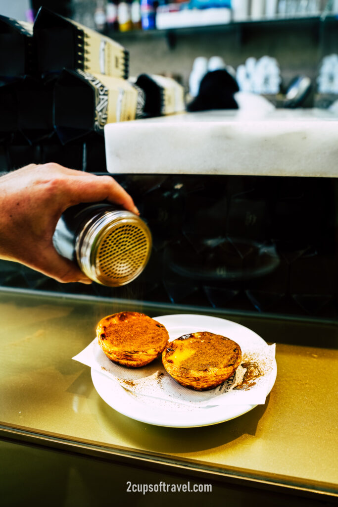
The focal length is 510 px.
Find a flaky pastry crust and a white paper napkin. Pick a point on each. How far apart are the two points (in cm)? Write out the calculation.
Flaky pastry crust: pixel (131, 338), depth: about 50.3 cm
White paper napkin: pixel (171, 391), depth: about 46.9 cm
Difference across the image: about 5.9 cm
Depth difference = 50.3 - 46.9 = 3.4 cm
Total distance = sqrt(difference across the image^2 + depth difference^2) = sqrt(5.9^2 + 3.4^2) = 6.8 cm
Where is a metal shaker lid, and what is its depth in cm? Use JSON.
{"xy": [113, 247], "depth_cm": 45.9}
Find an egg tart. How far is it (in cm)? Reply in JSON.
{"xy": [202, 359], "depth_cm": 47.1}
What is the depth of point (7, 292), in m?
0.707
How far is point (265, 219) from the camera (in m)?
0.615
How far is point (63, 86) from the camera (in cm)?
58.2
